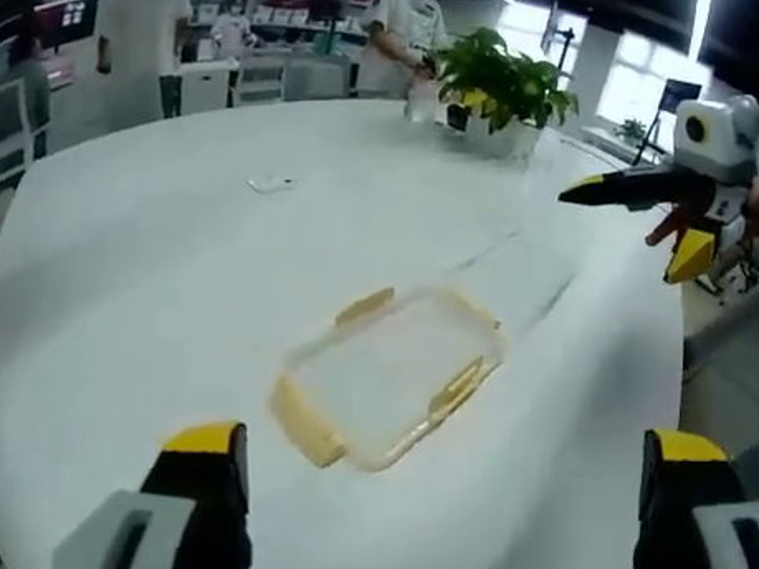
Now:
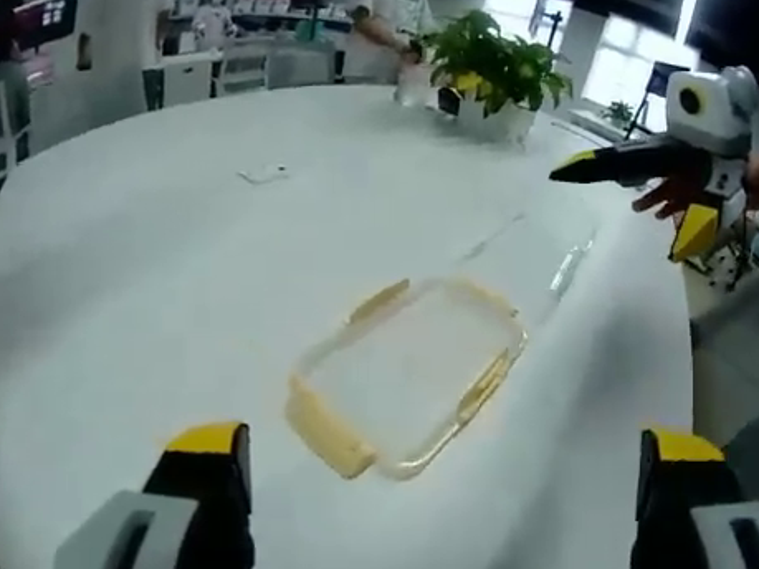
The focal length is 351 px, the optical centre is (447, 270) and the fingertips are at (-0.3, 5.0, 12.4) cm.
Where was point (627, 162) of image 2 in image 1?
[633, 187]
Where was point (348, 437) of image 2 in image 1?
[322, 428]
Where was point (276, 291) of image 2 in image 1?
[272, 295]
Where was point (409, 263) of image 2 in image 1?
[398, 272]
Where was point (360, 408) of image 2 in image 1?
[338, 404]
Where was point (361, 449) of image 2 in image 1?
[332, 439]
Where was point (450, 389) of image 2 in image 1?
[423, 392]
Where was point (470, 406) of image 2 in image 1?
[442, 408]
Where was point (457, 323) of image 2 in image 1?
[439, 331]
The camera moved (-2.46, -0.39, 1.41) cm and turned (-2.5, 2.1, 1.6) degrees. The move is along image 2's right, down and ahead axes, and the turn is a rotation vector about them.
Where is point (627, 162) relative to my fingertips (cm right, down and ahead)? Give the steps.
In image 1: (633, 187)
Lens distortion: too large to triangulate
Depth by eye: about 27.4 cm
Right of the camera: about 16.1 cm
Down from the camera: about -9.6 cm
Offset = (right, down, depth) - fingertips = (16.1, -9.6, 27.4) - (-0.3, 5.0, 12.4) = (16.4, -14.6, 15.0) cm
Between the fingers? no
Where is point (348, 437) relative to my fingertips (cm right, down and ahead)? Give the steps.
In image 1: (322, 428)
Lens distortion: too large to triangulate
Depth by eye: about 17.6 cm
Right of the camera: about -5.6 cm
Down from the camera: about 9.4 cm
Offset = (right, down, depth) - fingertips = (-5.6, 9.4, 17.6) - (-0.3, 5.0, 12.4) = (-5.3, 4.4, 5.2) cm
Between the fingers? no
